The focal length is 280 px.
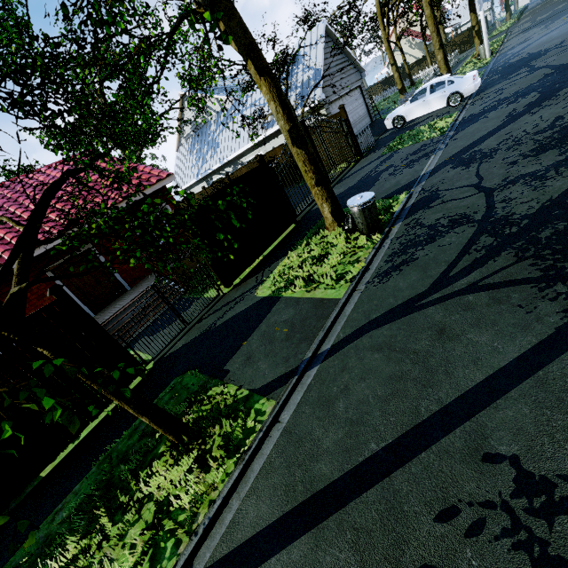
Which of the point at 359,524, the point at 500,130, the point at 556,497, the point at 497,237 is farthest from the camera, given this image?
the point at 500,130

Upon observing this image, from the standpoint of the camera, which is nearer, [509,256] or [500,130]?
[509,256]

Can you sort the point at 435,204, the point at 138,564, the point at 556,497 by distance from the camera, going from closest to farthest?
the point at 556,497
the point at 138,564
the point at 435,204

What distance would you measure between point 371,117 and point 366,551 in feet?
75.3

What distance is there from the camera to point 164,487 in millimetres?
3814

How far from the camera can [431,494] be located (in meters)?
2.41

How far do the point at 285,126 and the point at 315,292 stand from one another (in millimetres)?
4217

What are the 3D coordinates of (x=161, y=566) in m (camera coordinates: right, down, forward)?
(-1.31, 3.03, 3.04)

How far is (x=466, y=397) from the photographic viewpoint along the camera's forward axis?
2.91 m

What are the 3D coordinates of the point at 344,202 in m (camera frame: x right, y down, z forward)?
(2.12, -2.84, 9.92)

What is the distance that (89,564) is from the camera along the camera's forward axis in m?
3.41

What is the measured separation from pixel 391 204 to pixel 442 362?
575 centimetres

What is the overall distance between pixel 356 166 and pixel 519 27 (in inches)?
1330

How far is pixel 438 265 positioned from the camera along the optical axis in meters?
4.82

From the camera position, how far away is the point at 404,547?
2.23m

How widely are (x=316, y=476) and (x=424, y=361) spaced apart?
1.81m

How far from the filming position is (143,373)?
1.60 metres

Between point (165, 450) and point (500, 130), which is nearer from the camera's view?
point (165, 450)

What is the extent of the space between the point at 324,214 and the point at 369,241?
2.01 metres

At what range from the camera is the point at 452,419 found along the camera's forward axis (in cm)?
280

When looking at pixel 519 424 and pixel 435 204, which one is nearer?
pixel 519 424

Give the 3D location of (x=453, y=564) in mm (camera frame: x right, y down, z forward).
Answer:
(1212, 2013, 2035)

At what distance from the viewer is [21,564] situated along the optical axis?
12.7 feet
